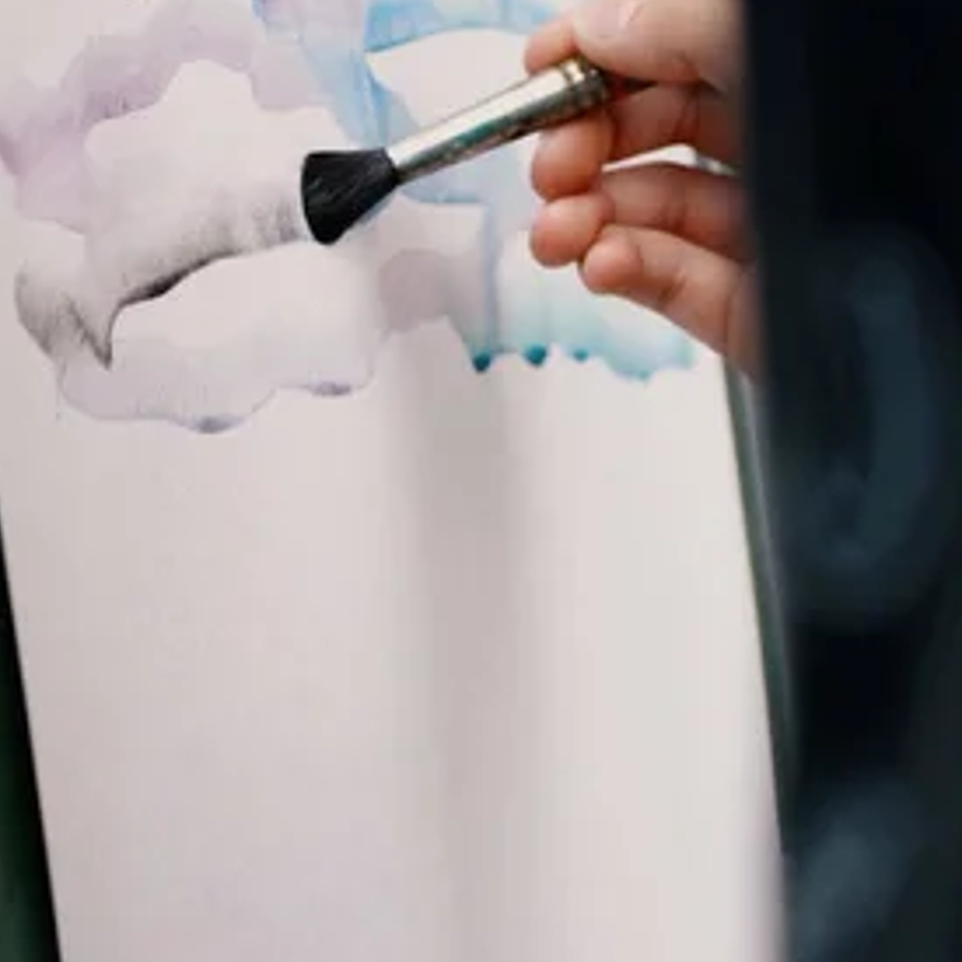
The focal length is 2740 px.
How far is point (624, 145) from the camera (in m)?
0.657
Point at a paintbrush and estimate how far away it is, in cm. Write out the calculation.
Location: (449, 145)
Endpoints: (302, 208), (641, 82)
Size in the image = √((641 − 302)² + (208 − 82)²) = 362 px
Physical size ≈ 8.2 cm
Distance = focal length × physical size ÷ size in the image = 2740 × 8.2 ÷ 362 = 62.1 cm
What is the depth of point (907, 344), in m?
0.377
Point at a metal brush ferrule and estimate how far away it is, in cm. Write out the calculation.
Location: (501, 120)
Endpoints: (393, 166), (603, 75)
Size in the image = √((603 − 393)² + (166 − 75)²) = 229 px
Physical size ≈ 5.2 cm
Distance = focal length × physical size ÷ size in the image = 2740 × 5.2 ÷ 229 = 62.2 cm
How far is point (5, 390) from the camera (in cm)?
55.8
